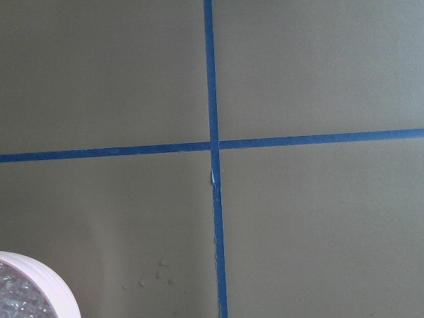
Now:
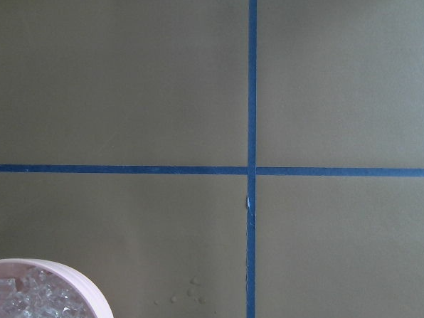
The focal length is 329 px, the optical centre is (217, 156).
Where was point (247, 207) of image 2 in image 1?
[212, 183]
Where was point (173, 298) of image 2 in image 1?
[142, 282]
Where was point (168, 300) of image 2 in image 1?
[136, 284]
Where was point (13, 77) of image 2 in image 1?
out of view
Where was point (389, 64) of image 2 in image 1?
[351, 24]
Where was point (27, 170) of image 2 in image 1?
out of view
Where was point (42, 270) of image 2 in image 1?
[1, 262]
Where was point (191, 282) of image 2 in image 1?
[159, 264]
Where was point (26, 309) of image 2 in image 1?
out of view
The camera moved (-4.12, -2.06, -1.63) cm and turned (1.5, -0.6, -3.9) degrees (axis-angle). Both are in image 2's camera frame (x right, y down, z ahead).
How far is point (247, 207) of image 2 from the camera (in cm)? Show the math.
Same point in image 1: (212, 183)
Lens distortion: small
Without the rotation = (212, 183) rotated by (-1.5, 0.6, 3.9) degrees = (213, 191)
Disparity in x = 213 - 247 = -34 px
Pixels from centre = 213 - 217 = -4 px
Depth = (focal length * move right - pixels from centre * move ahead) / disparity = (329 * (-4.12) - (-4) * (-1.63)) / (-34) = (-1355.48 - 6.52) / (-34) = -1362 / (-34) = 40.1 cm
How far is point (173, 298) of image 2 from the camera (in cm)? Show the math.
Same point in image 1: (142, 282)
Lens distortion: small
Without the rotation = (142, 282) rotated by (-1.5, 0.6, 3.9) degrees = (136, 286)
Disparity in x = 136 - 173 = -37 px
Pixels from centre = 136 - 217 = -81 px
Depth = (focal length * move right - pixels from centre * move ahead) / disparity = (329 * (-4.12) - (-81) * (-1.63)) / (-37) = (-1355.48 - 132.03) / (-37) = -1487.51 / (-37) = 40.2 cm
